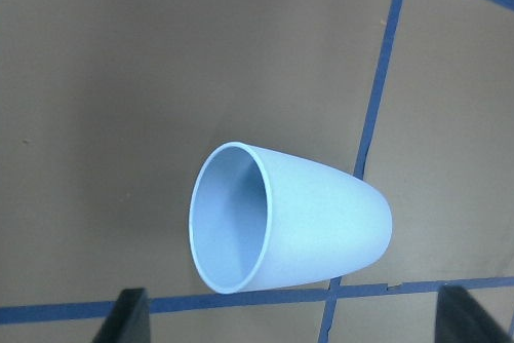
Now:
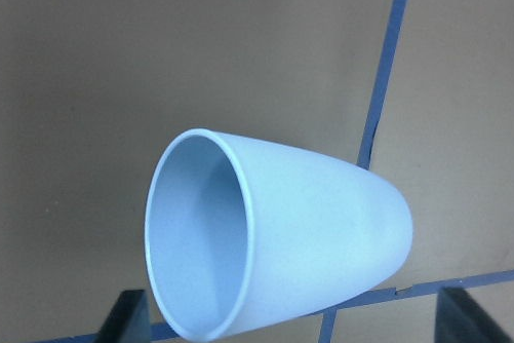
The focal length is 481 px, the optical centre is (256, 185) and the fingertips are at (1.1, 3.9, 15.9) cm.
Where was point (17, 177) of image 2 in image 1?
[98, 176]
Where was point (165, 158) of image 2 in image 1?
[208, 162]
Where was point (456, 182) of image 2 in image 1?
[437, 196]
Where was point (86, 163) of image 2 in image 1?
[148, 168]
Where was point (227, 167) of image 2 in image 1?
[254, 171]
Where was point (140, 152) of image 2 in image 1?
[188, 160]
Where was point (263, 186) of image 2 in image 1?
[280, 185]
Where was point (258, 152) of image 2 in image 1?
[278, 160]
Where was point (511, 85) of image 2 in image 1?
[484, 118]
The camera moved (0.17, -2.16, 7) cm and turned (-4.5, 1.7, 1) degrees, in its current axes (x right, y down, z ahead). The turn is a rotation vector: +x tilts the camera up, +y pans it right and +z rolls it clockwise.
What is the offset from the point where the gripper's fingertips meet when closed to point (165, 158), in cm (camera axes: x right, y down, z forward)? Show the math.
Match in image 1: (208, 162)
Lens distortion: small
Without the rotation = (208, 162) rotated by (4.5, -1.7, -1) degrees = (192, 125)
Disparity in y = 125 - 158 = -33 px
Pixels from centre = 125 - 185 = -60 px
Depth = (focal length × move down - pixels from centre × move ahead) / disparity = (481 × (-2.16) - (-60) × 7) / (-33) = (-1038.96 - (-420)) / (-33) = -618.96 / (-33) = 18.8 cm
Right of the camera = (x - centre x) × depth / focal length = (165 - 256) × 18.8 / 481 = -3.6 cm
Down from the camera = (y - centre y) × depth / focal length = (158 - 185) × 18.8 / 481 = -1.1 cm
From the fingertips = (right, down, depth) - fingertips = (-3.6, -1.1, 18.8) - (1.1, 3.9, 15.9) = (-4.7, -5.0, 2.9) cm
Between the fingers? no
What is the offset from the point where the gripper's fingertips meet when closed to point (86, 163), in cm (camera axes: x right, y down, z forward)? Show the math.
Match in image 1: (148, 168)
Lens distortion: small
Without the rotation = (148, 168) rotated by (4.5, -1.7, -1) degrees = (132, 132)
Disparity in x = 132 - 86 = 46 px
Pixels from centre = 132 - 256 = -124 px
Depth = (focal length × move right - pixels from centre × move ahead) / disparity = (481 × 0.17 - (-124) × 7) / 46 = (81.77 - (-868)) / 46 = 949.77 / 46 = 20.6 cm
Right of the camera = (x - centre x) × depth / focal length = (86 - 256) × 20.6 / 481 = -7.3 cm
Down from the camera = (y - centre y) × depth / focal length = (163 - 185) × 20.6 / 481 = -0.9 cm
From the fingertips = (right, down, depth) - fingertips = (-7.3, -0.9, 20.6) - (1.1, 3.9, 15.9) = (-8.4, -4.8, 4.7) cm
Between the fingers? no
